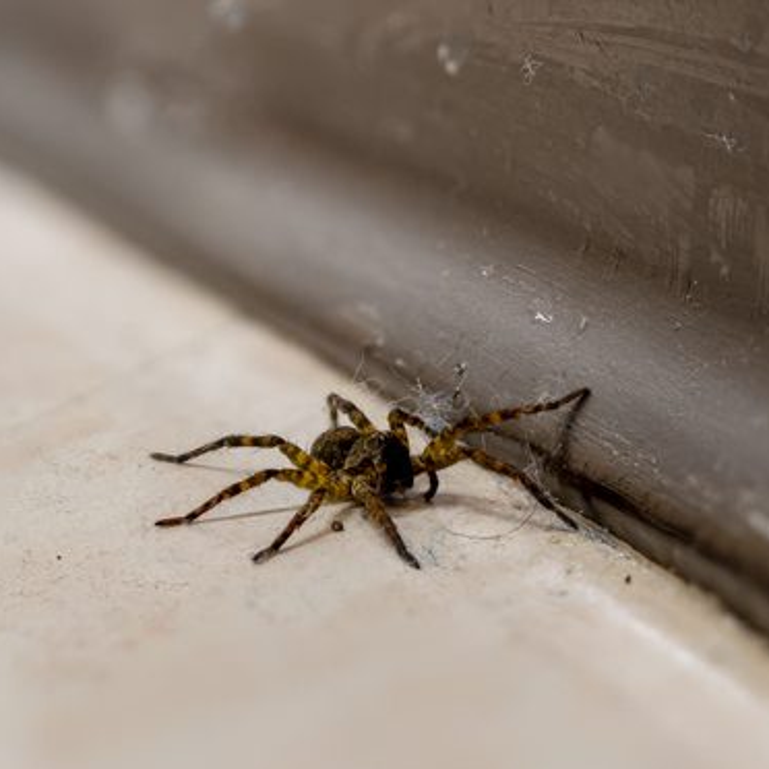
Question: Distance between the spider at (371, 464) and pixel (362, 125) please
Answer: Measured point to point, the spider at (371, 464) and pixel (362, 125) are 3.6 centimetres apart.

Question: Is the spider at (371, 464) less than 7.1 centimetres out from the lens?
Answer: No

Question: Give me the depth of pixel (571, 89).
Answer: Relative to the camera, pixel (571, 89) sits at a depth of 15.8 centimetres.

